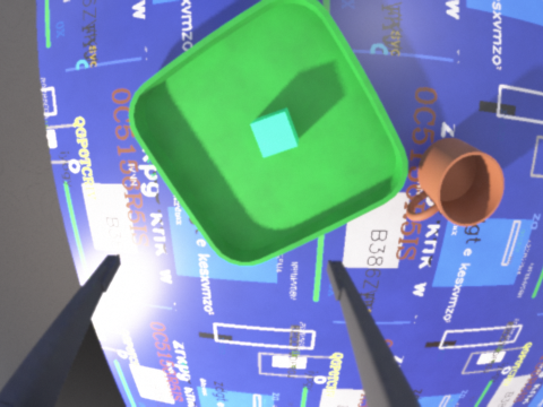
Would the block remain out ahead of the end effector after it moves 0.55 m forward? No.
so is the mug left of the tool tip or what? No.
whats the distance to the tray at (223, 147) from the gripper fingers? 0.309 m.
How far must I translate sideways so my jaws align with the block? Right 0.041 m.
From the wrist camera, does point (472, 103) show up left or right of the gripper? Right.
